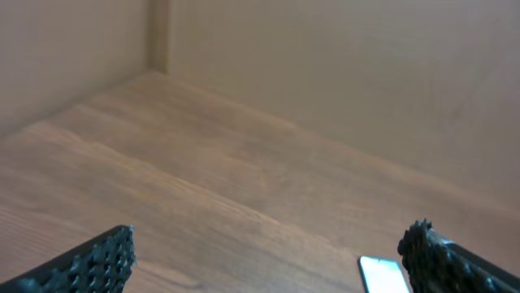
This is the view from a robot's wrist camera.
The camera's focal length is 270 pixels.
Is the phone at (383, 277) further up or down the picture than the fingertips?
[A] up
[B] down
B

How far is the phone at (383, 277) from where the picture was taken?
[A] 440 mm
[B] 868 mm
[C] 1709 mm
A

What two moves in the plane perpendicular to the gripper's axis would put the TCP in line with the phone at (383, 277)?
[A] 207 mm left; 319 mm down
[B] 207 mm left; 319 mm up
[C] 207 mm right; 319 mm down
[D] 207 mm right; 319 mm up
C

